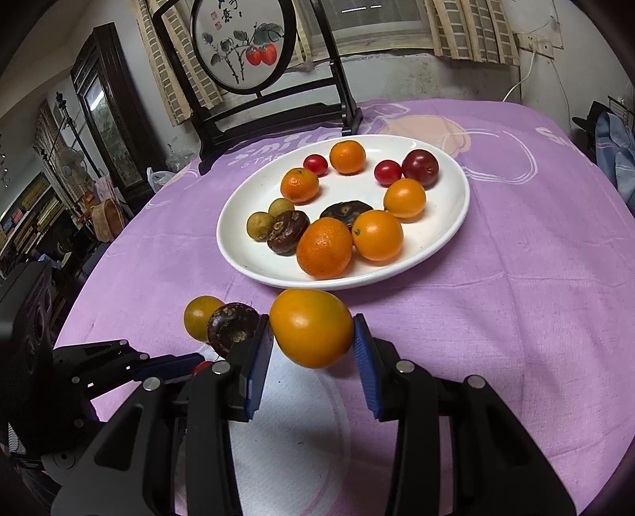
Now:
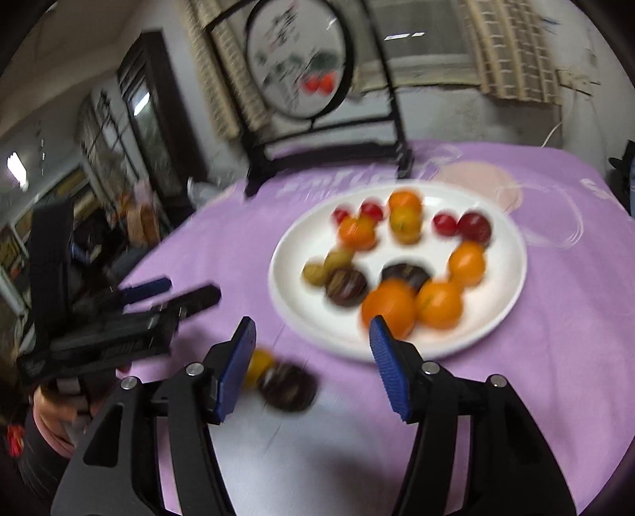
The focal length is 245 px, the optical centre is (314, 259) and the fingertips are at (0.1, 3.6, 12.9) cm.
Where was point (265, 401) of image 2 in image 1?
[215, 348]
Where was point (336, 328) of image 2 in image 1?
[280, 269]
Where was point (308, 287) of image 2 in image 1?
[252, 238]
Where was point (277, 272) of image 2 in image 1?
[223, 228]
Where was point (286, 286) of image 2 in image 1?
[232, 242]
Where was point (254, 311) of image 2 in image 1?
[206, 269]
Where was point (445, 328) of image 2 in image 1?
[384, 258]
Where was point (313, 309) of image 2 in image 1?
[259, 257]
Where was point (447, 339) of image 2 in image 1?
[386, 266]
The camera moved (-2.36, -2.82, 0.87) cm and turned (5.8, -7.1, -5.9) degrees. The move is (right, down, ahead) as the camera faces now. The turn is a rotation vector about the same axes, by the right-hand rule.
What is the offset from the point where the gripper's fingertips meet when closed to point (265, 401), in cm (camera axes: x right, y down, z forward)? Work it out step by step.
In image 1: (215, 348)
Lens distortion: too large to triangulate
Depth ~ 14.9 cm
Right of the camera ~ -3.5 cm
Down from the camera ~ 10.0 cm
Offset = (right, down, depth) - fingertips = (-3.5, 10.0, 14.9) - (0.1, 3.6, 12.9) = (-3.6, 6.4, 2.0) cm
Between the fingers? no
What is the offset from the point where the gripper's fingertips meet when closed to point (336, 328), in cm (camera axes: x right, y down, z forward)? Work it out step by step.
In image 1: (280, 269)
Lens distortion: small
With the camera's turn undone = (280, 269) rotated by (-5.8, 7.1, 5.9) degrees = (308, 292)
Parallax in y = 292 - 328 = -36 px
Pixels from centre = 292 - 259 = 33 px
Depth = (focal length * move down - pixels from centre * move ahead) / parallax = (245 * (-2.82) - 33 * 0.87) / (-36) = (-690.9 - 28.71) / (-36) = -719.61 / (-36) = 20.0 cm
Right of the camera ~ 1.8 cm
Down from the camera ~ 5.8 cm
Offset = (right, down, depth) - fingertips = (1.8, 5.8, 20.0) - (0.1, 3.6, 12.9) = (1.7, 2.2, 7.1) cm
Between the fingers? no
